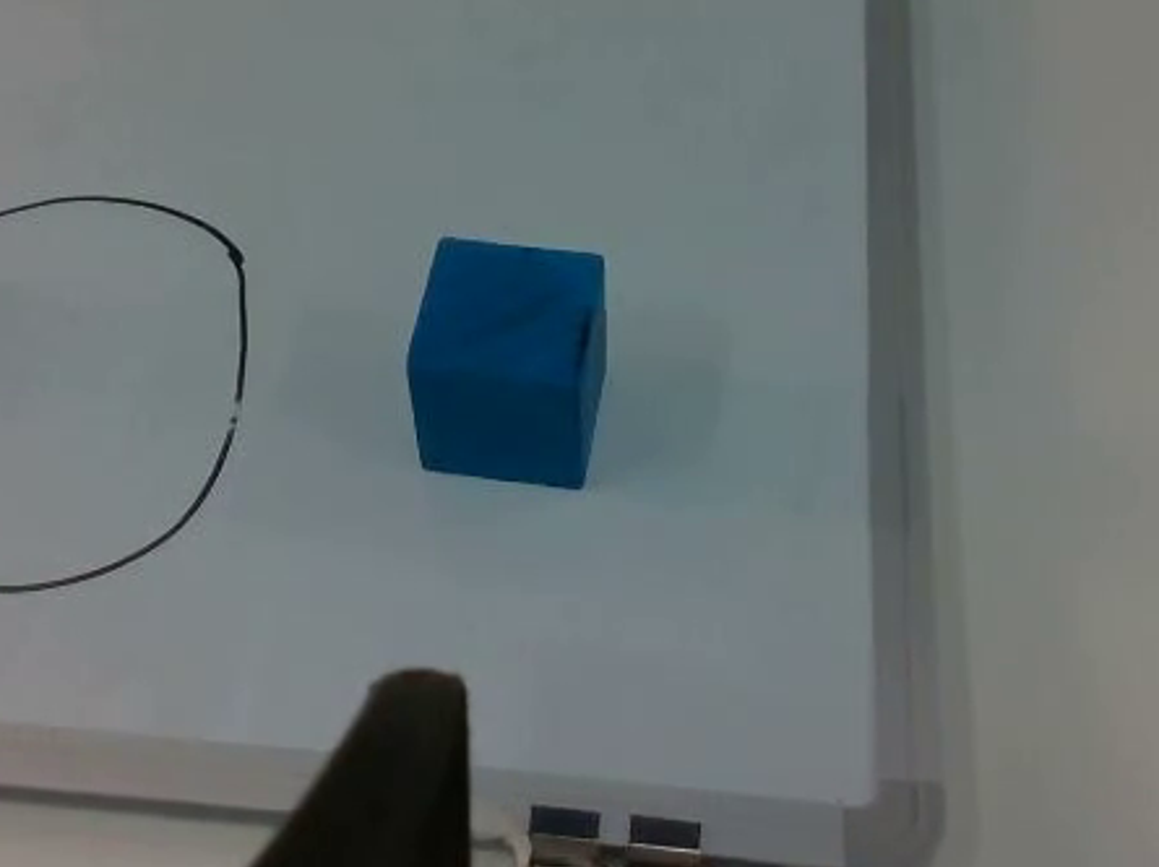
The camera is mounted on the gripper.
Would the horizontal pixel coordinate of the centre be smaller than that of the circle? No.
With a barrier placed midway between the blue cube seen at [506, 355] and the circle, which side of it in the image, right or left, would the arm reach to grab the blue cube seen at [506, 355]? Right.
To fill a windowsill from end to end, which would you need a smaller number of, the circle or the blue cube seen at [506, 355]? The circle.
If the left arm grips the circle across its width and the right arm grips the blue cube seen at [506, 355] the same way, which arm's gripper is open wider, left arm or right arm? Left arm.
